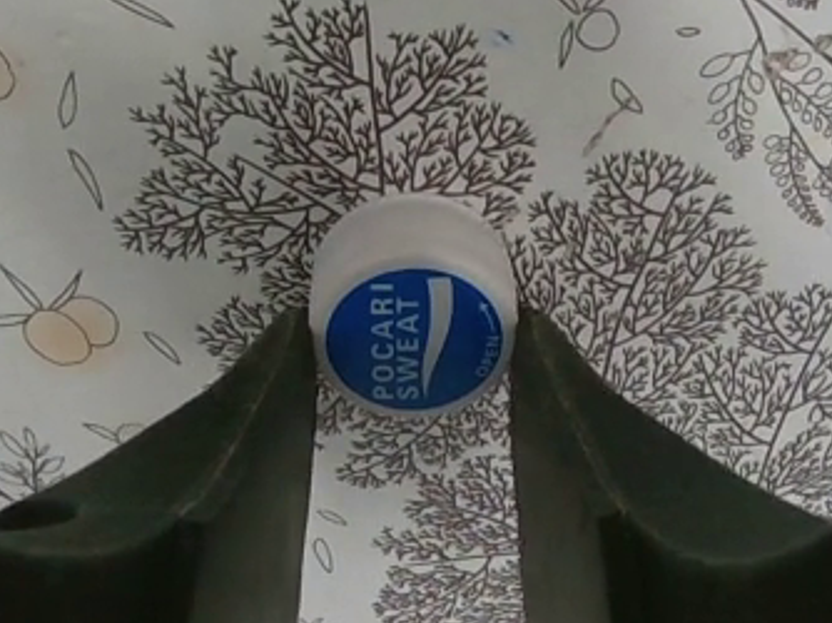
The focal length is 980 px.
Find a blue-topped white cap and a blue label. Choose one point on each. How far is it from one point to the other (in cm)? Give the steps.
Blue-topped white cap: pixel (414, 287), depth ≈ 13.0 cm
Blue label: pixel (414, 342), depth ≈ 13.3 cm
Difference in the image plane ≈ 0.8 cm
Depth difference = 13.3 - 13.0 = 0.3 cm
Total distance = √(difference in the image plane² + depth difference²) = √(0.8² + 0.3²) = 0.9 cm
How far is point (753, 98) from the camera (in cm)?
13.7
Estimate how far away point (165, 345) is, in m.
0.153
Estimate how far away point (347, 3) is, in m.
0.128
